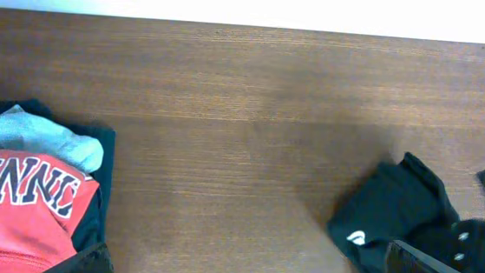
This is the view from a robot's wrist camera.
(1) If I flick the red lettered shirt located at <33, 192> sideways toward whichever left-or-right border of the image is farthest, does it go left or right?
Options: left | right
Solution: right
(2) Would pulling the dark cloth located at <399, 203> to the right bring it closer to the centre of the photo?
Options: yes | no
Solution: no
